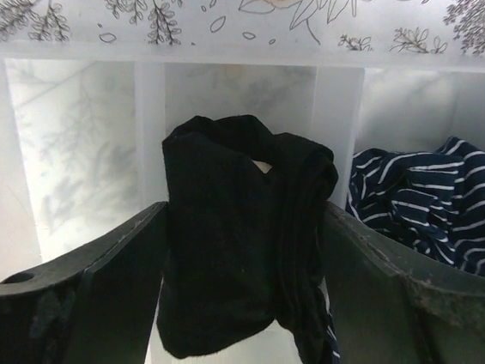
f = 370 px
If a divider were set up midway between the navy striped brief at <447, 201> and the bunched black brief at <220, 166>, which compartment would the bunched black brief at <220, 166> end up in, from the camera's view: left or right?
left
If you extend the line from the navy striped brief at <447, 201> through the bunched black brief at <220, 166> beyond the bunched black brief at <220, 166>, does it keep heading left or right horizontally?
left
